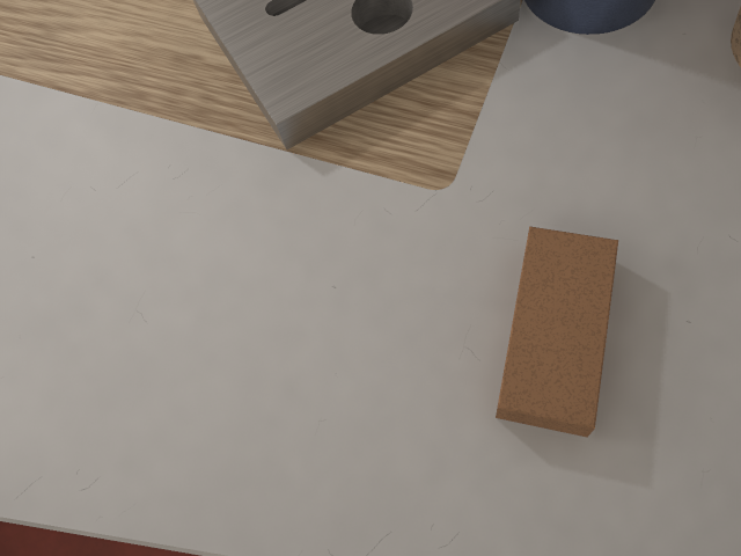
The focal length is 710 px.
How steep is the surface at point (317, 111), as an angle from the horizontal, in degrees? approx. 90 deg
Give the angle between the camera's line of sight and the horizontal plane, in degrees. approx. 66 deg
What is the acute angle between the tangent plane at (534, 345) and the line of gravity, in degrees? approx. 90 deg
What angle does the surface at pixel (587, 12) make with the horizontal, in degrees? approx. 89 deg
